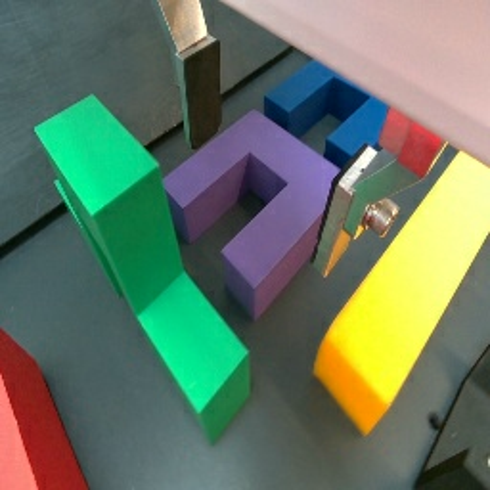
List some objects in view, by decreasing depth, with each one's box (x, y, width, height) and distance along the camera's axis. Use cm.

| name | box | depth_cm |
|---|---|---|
| blue block | [264, 61, 125, 106] | 27.2 |
| purple U-shaped block | [165, 111, 174, 207] | 23.0 |
| yellow block | [314, 153, 176, 281] | 14.8 |
| red block | [0, 329, 88, 161] | 12.2 |
| green block | [34, 96, 217, 346] | 11.5 |
| red block | [398, 122, 46, 56] | 9.1 |

